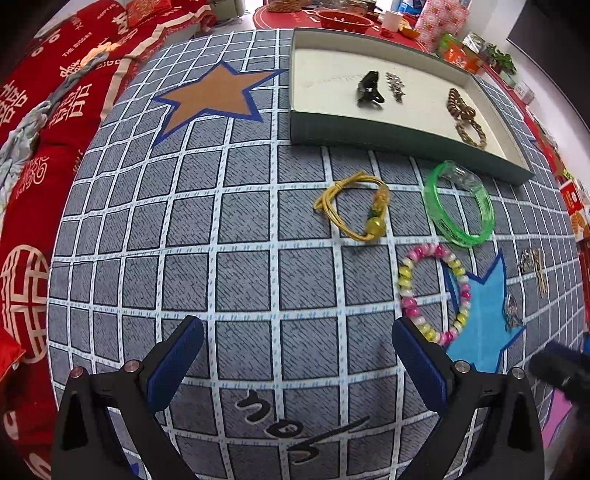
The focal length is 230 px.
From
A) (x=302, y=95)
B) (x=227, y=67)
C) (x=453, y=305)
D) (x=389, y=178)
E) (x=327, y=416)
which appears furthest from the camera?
(x=227, y=67)

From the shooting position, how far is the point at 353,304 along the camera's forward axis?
0.431 feet

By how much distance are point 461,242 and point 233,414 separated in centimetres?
19.9

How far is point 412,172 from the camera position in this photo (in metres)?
0.161

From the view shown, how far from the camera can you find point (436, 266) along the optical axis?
14.1 cm

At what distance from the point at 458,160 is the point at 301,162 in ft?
0.472

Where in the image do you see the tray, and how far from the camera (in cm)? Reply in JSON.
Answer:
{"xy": [387, 129], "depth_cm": 13.7}

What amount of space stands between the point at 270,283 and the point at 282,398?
71 mm

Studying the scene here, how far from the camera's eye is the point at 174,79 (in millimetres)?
195

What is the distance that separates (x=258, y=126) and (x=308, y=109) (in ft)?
0.160

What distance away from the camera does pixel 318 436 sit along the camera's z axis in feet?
0.353

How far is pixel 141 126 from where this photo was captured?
0.560 ft

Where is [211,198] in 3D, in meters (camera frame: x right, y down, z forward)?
(-0.060, -0.038, 0.148)

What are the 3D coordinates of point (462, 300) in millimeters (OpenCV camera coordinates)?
(120, 35, 132)

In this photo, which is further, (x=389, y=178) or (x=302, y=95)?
(x=302, y=95)

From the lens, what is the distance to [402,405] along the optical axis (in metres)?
0.114

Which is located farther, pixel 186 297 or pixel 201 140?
pixel 201 140

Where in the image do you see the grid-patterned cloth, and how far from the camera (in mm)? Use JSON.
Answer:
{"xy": [251, 229], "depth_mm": 142}

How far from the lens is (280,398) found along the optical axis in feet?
0.376
